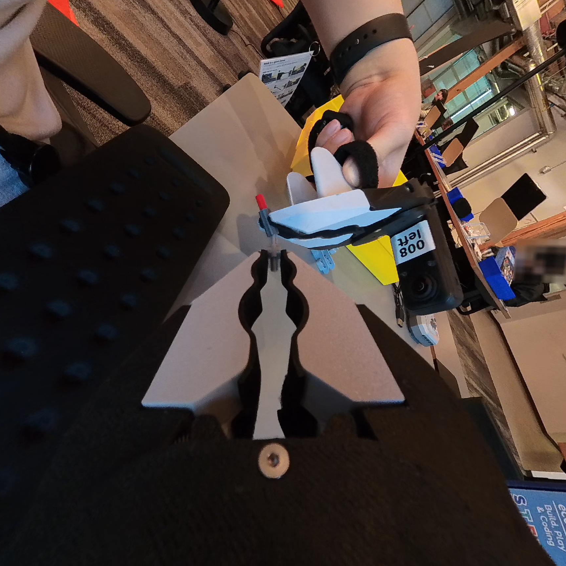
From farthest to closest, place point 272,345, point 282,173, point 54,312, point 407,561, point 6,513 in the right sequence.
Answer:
point 282,173, point 272,345, point 54,312, point 6,513, point 407,561

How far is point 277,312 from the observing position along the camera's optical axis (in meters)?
0.269

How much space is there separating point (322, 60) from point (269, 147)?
1.689 meters

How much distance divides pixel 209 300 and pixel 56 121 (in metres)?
0.207

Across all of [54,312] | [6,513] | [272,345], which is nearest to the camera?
[6,513]

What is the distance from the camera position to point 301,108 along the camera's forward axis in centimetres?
186.7

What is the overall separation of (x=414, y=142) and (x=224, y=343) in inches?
176.44

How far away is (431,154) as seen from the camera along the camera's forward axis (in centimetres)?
317.6

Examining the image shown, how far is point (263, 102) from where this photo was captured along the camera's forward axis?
17.47 inches

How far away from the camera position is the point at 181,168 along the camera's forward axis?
8.77 inches

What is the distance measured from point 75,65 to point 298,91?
73.16 inches

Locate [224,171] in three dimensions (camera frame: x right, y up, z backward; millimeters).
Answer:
(-67, 127, -295)

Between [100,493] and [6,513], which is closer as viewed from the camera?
[100,493]

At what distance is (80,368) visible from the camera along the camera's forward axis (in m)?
0.125

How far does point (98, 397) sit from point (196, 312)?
35mm

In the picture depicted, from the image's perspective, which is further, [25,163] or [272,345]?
[272,345]

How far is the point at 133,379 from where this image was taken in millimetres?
70

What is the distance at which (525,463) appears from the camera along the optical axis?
3517 millimetres

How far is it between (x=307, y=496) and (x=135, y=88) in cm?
50.0

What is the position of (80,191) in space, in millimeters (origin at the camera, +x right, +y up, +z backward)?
(-122, 55, -155)

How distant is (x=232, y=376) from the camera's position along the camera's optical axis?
0.070 m

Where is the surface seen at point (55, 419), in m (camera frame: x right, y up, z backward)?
(-0.097, -0.058, -0.113)
